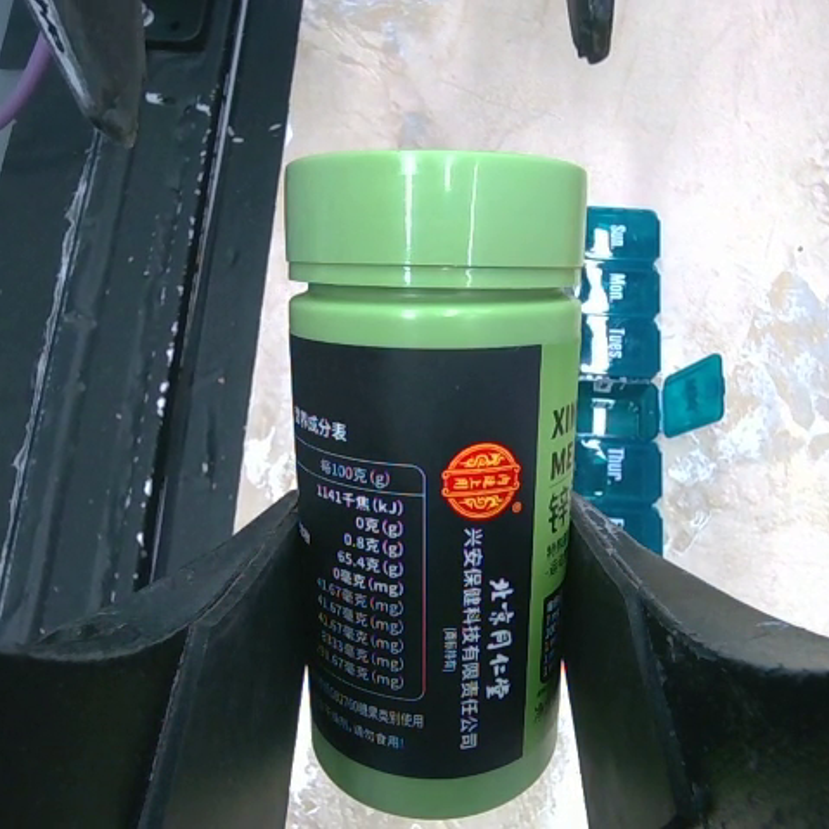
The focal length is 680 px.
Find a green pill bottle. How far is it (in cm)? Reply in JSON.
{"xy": [435, 319], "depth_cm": 9.4}
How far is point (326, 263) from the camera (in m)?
0.098
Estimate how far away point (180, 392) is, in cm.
33.4
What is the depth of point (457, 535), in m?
0.102
